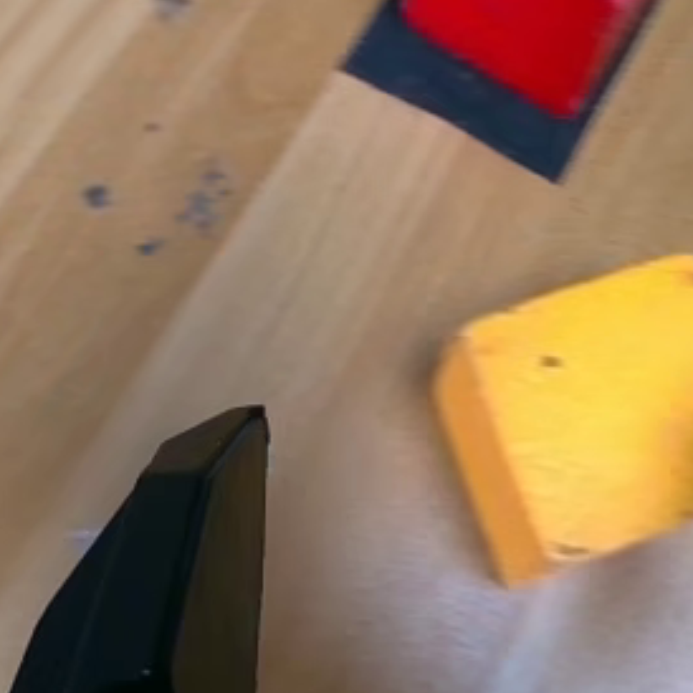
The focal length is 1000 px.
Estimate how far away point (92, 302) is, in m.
0.179
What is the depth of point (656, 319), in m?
0.148
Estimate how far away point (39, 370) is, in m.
0.175
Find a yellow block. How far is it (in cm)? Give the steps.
Pixel: (605, 408)
Opposite edges: (561, 291), (652, 535)
Span in pixels = √((652 − 561)² + (535 − 291)²) = 260 px
True span ≈ 3.8 cm
Distance from the camera = focal length × true span ÷ span in pixels = 1000 × 3.8 ÷ 260 = 14.6 cm
